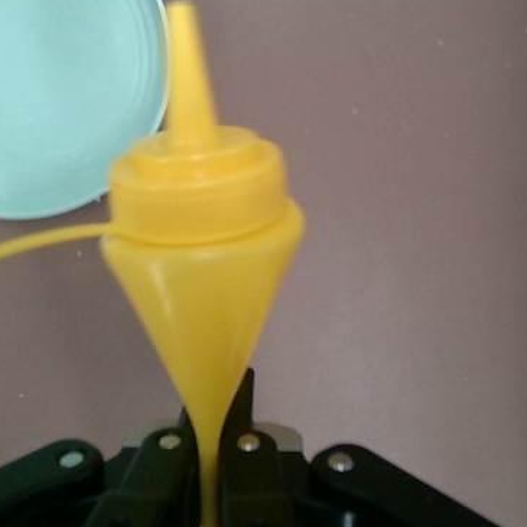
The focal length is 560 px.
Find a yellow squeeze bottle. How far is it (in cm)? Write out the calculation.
Position in the image: (199, 246)
Endpoints: (102, 246), (275, 293)
Span in the image = sqrt((275 - 102)^2 + (293 - 246)^2) = 179 px
Physical span ≈ 3.7 cm
Distance = focal length * physical span / span in the image = 560 * 3.7 / 179 = 11.6 cm
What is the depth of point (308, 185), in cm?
39.0
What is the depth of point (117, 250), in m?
0.111
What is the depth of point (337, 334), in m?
0.427
